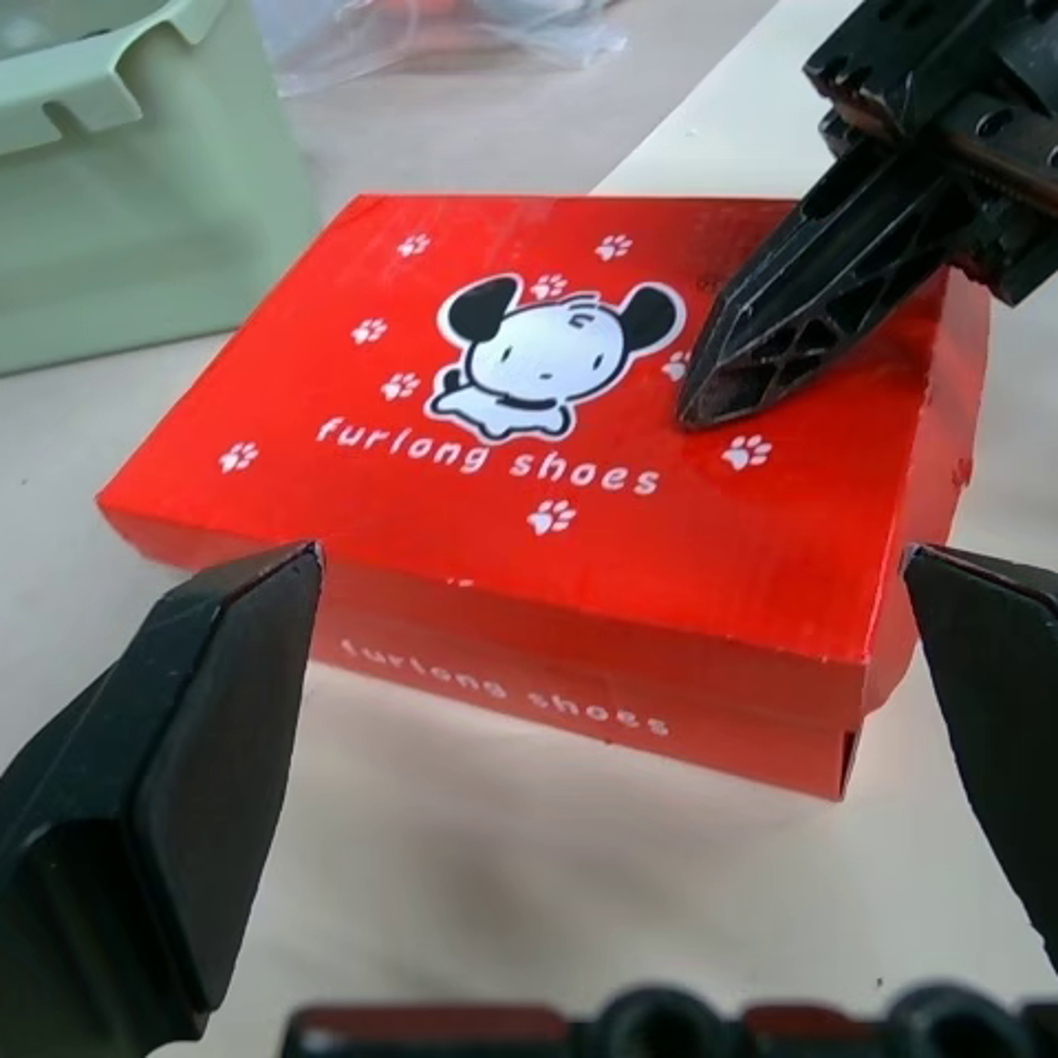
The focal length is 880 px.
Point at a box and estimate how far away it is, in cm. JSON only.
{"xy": [444, 402], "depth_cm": 23.2}
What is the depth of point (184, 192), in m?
0.357
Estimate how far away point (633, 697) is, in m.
0.205
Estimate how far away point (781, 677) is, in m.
0.171
